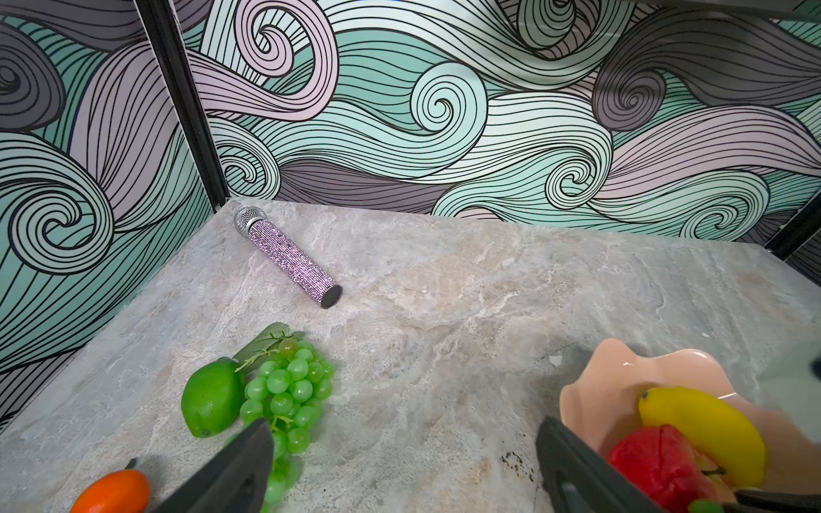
Determine where the sparkly purple microphone lies with respect to the gripper's fingertips, reporting x, y, z in millimetres with camera axes x right, y down, z forward. Answer: [-238, -110, 358]
